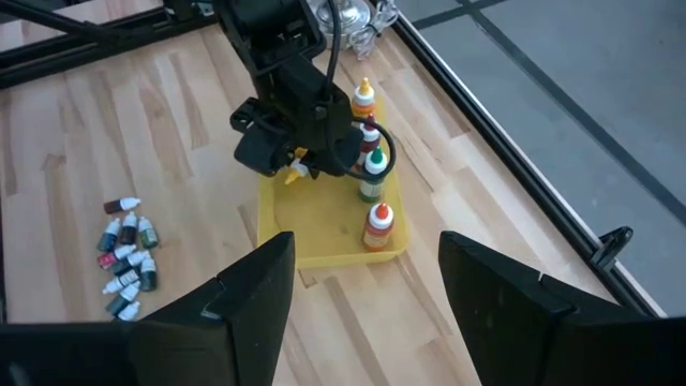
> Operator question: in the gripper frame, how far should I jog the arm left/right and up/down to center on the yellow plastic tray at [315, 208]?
48mm left and 151mm down
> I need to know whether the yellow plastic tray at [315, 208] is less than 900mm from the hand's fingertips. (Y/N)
Y
